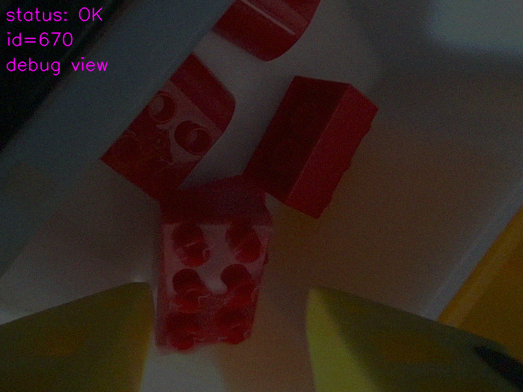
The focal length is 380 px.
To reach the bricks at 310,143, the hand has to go right.
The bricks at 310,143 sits 5.0 inches from the camera.
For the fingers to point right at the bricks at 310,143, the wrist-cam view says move up.
